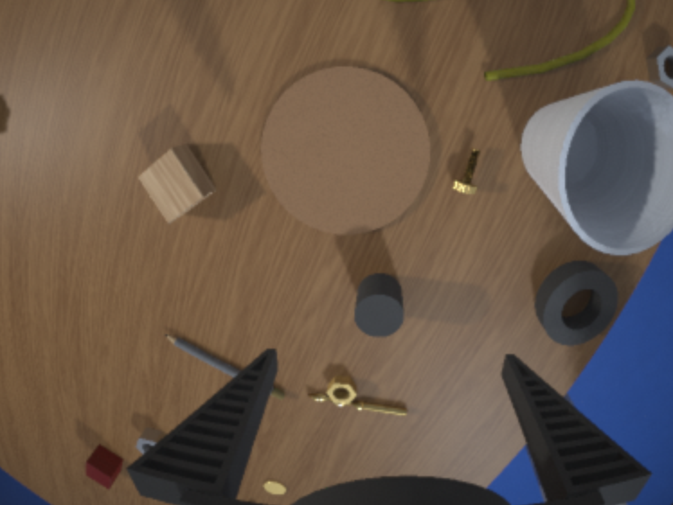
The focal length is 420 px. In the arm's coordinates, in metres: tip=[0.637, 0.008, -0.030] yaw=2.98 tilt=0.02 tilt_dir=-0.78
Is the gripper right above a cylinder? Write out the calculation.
Cylinder: pixel (378, 306)
Spot straight below the gripper: (390, 301)
Offset right in the picture ≈ -0.007 m
Offset up in the picture ≈ -0.003 m
Picture right, in the arm's axes = (cos(yaw), sin(yaw)) = (cos(2.98), sin(2.98)) = (-0.987, 0.161)
Picture up, in the arm's axes = (-sin(yaw), cos(yaw)) = (-0.161, -0.987)
Move = offset right × picture right + offset up × picture up = -0.007 × (-0.987, 0.161) + (-0.003) × (-0.161, -0.987) = (0.007, 0.002) m
Target = tip + move = (0.637, 0.008) + (0.007, 0.002) = (0.644, 0.010) m
Distance to move = √(0.007² + 0.002²) = 0.007 m
Lined up (within 0.02 m)? 0.007 < 0.02, so yes
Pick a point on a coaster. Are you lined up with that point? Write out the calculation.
Coaster: pixel (346, 150)
Spot straight below the gripper: (390, 301)
Offset right in the picture ≈ -0.030 m
Offset up in the picture ≈ 0.085 m
Picture right, in the arm's axes = (cos(yaw), sin(yaw)) = (cos(2.98), sin(2.98)) = (-0.987, 0.161)
Picture up, in the arm's axes = (-sin(yaw), cos(yaw)) = (-0.161, -0.987)
Move = offset right × picture right + offset up × picture up = -0.030 × (-0.987, 0.161) + 0.085 × (-0.161, -0.987) = (0.016, -0.089) m
Target = tip + move = (0.637, 0.008) + (0.016, -0.089) = (0.653, -0.081) m
Distance to move = √(0.016² + (-0.089)²) = 0.090 m
Lined up (within 0.02 m)? 0.090 ≥ 0.02, so no
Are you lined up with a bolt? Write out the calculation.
Bolt: pixel (468, 175)
Spot straight below the gripper: (390, 301)
Offset right in the picture ≈ 0.044 m
Offset up in the picture ≈ 0.074 m
Picture right, in the arm's axes = (cos(yaw), sin(yaw)) = (cos(2.98), sin(2.98)) = (-0.987, 0.161)
Picture up, in the arm's axes = (-sin(yaw), cos(yaw)) = (-0.161, -0.987)
Move = offset right × picture right + offset up × picture up = 0.044 × (-0.987, 0.161) + 0.074 × (-0.161, -0.987) = (-0.055, -0.066) m
Target = tip + move = (0.637, 0.008) + (-0.055, -0.066) = (0.582, -0.058) m
Distance to move = √((-0.055)² + (-0.066)²) = 0.086 m
Lined up (within 0.02 m)? 0.086 ≥ 0.02, so no
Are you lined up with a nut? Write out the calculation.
Nut: pixel (342, 396)
Spot straight below the gripper: (390, 301)
Offset right in the picture ≈ -0.030 m
Offset up in the picture ≈ -0.099 m
Picture right, in the arm's axes = (cos(yaw), sin(yaw)) = (cos(2.98), sin(2.98)) = (-0.987, 0.161)
Picture up, in the arm's axes = (-sin(yaw), cos(yaw)) = (-0.161, -0.987)
Move = offset right × picture right + offset up × picture up = -0.030 × (-0.987, 0.161) + (-0.099) × (-0.161, -0.987) = (0.046, 0.093) m
Target = tip + move = (0.637, 0.008) + (0.046, 0.093) = (0.683, 0.101) m
Distance to move = √(0.046² + 0.093²) = 0.104 m
Lined up (within 0.02 m)? 0.104 ≥ 0.02, so no
